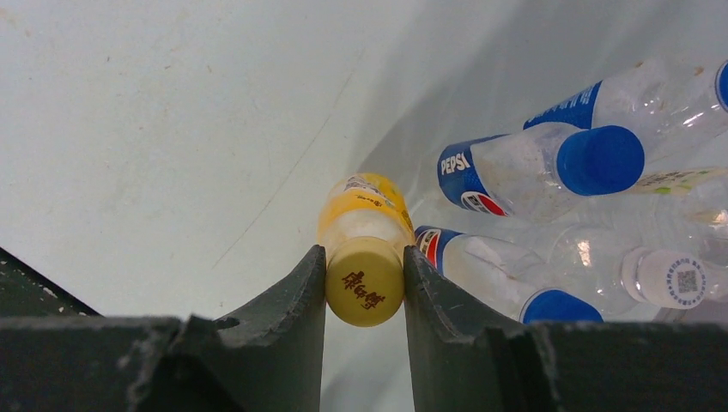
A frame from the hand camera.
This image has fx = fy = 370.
Prompt: Find the distance between the yellow cap @ 365,281 and the camera. Reply in plain English.
Response: I'd say 129 millimeters.

Prompt: Find the distance between the white cap @ 678,276 and the camera. Reply in plain English.
Response: I'd say 187 millimeters.

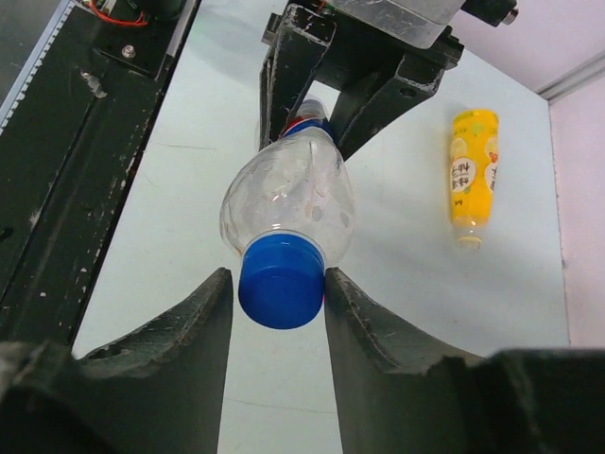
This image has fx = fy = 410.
Prompt: Find the distance between the Pepsi bottle @ 291,194 and the camera. Reply in plain English.
Response: I'd say 166 millimeters.

Prompt: Find the distance between the blue cap @ 281,280 and the camera. Reply in plain English.
Response: I'd say 130 millimeters.

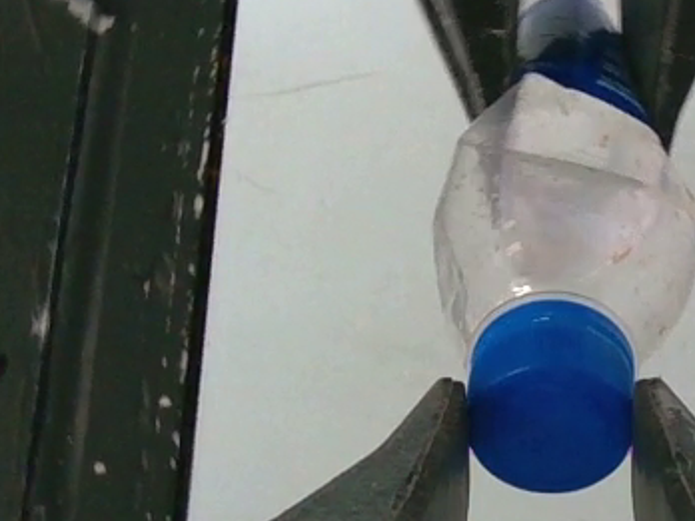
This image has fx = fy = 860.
Prompt: Find the distance between the round blue plastic screw cap @ 548,372 and the camera. Reply in plain English.
Response: I'd say 134 millimeters.

Prompt: Find the distance between pixel 278,290 and the camera. Reply in plain English.
Response: I'd say 436 millimeters.

